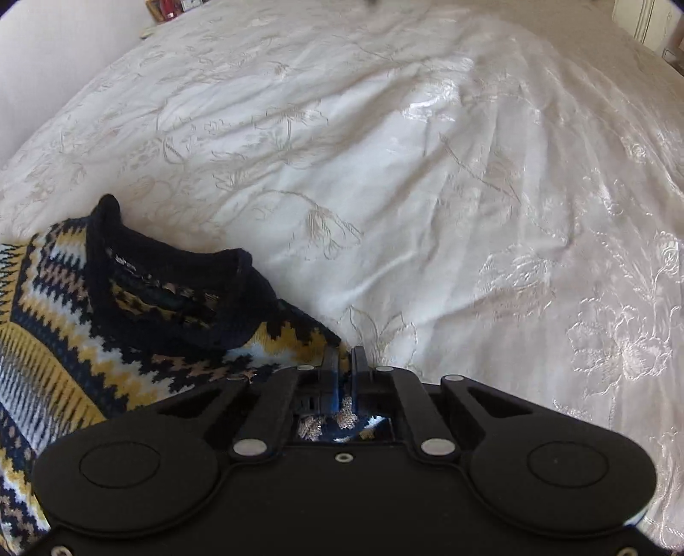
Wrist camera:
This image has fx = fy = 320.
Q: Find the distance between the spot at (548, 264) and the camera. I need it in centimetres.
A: approximately 17.7 centimetres
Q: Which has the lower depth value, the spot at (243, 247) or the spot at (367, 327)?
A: the spot at (367, 327)
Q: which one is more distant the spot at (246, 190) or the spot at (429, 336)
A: the spot at (246, 190)
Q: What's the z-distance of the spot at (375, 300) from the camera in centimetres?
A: approximately 17.9 centimetres
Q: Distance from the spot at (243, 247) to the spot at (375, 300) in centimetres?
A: approximately 9.4 centimetres
